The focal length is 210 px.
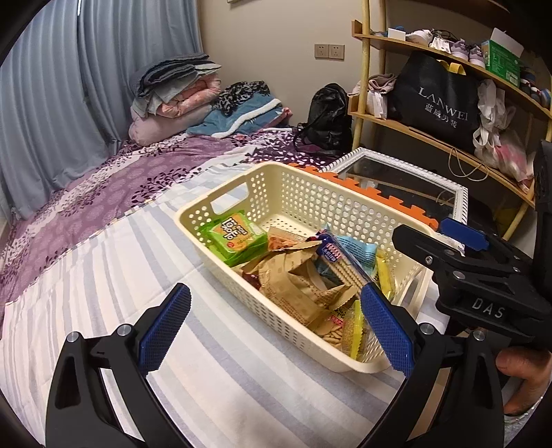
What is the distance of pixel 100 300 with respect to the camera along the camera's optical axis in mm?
270

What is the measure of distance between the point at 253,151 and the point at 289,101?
0.54 m

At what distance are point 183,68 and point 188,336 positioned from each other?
134.8 cm

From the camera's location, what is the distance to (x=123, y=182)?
2.602 feet

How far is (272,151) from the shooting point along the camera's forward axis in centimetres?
85.3

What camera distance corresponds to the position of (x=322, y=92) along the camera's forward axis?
2.741ft

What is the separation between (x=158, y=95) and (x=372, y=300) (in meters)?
1.38

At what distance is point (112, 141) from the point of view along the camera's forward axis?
1050mm

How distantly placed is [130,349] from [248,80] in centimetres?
157.0

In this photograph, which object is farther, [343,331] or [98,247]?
[98,247]

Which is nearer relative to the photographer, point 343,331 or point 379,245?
point 343,331

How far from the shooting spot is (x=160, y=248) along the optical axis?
36.3 cm

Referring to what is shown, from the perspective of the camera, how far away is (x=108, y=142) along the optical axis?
1.03 metres

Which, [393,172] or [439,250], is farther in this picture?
[393,172]

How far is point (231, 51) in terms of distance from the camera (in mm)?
1129

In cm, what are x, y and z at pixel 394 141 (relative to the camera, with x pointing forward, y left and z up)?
(83.9, -58.1, 40.4)

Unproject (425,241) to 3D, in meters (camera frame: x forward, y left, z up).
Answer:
(0.107, -0.094, -0.009)

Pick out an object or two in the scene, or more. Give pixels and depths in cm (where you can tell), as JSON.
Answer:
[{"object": "basket", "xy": [348, 203], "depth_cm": 27.9}, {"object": "crinkled bag", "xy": [293, 286], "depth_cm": 17.4}, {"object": "square packet", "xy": [236, 234], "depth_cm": 27.9}, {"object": "bed", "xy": [103, 241]}]
